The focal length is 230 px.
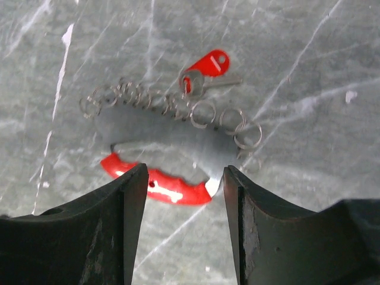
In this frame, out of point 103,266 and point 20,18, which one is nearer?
point 103,266

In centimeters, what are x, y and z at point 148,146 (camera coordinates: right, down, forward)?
(-4.5, 0.6, 22.9)

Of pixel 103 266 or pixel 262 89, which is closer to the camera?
pixel 103 266

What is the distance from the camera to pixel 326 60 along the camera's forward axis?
183 millimetres

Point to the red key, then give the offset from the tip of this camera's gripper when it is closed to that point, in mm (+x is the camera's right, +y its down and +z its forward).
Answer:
(207, 64), offset (15, -84, 54)

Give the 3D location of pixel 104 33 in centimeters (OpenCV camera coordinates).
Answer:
(-8.6, -10.2, 22.1)

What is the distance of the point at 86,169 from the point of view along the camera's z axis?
0.818 feet

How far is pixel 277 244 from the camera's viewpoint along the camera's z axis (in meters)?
0.056

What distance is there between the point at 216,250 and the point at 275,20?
21.4 centimetres

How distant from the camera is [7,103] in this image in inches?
10.23

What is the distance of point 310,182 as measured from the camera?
7.87 inches

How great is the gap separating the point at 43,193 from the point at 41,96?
11.1cm

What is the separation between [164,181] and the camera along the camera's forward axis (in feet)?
0.751

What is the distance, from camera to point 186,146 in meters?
0.220

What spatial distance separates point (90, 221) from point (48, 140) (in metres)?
0.227

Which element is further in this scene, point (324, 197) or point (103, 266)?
point (324, 197)

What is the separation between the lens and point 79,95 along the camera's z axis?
0.779 feet

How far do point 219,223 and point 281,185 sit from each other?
0.069 metres
